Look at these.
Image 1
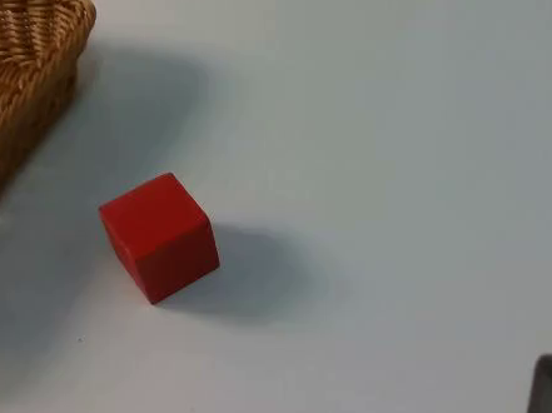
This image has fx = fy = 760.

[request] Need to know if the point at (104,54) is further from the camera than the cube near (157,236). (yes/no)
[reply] yes
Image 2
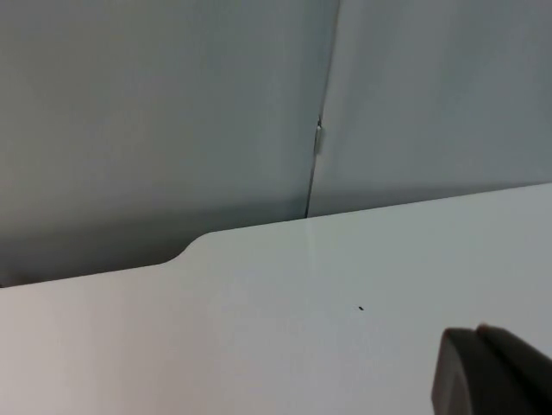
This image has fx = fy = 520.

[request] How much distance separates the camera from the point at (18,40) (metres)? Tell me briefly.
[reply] The depth is 0.40 meters.
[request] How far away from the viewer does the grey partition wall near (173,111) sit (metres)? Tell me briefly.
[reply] Somewhere near 0.49 meters.
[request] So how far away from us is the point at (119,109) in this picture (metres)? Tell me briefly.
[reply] The point at (119,109) sits about 0.48 meters away.
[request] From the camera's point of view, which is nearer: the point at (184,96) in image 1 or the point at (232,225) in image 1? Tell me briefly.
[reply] It's the point at (232,225) in image 1.
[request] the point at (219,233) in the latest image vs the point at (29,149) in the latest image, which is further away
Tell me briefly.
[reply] Farther: the point at (219,233) in the latest image
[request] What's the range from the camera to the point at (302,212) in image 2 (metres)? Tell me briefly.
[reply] The point at (302,212) in image 2 sits about 0.67 meters away.
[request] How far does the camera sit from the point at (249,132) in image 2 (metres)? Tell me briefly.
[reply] Close to 0.53 meters.
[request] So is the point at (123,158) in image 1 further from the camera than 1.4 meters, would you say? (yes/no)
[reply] no
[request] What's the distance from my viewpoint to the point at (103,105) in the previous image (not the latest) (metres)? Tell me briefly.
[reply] Approximately 0.60 meters.
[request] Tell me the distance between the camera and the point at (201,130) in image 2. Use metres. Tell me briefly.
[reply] It's roughly 0.52 meters from the lens.
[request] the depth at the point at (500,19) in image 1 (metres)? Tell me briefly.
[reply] The point at (500,19) in image 1 sits about 0.63 meters away.
